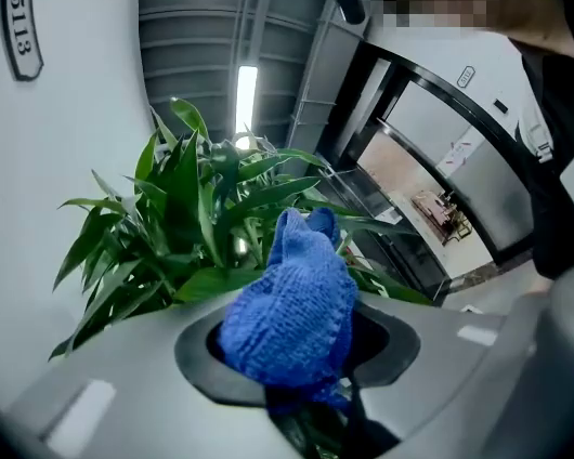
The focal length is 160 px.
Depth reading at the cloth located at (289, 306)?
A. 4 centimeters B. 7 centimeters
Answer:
B. 7 centimeters
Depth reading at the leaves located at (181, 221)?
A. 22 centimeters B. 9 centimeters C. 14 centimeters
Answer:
A. 22 centimeters
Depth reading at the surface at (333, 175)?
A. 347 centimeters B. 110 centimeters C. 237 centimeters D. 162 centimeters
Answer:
C. 237 centimeters
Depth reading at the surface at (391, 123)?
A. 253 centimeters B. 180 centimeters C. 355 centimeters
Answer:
B. 180 centimeters
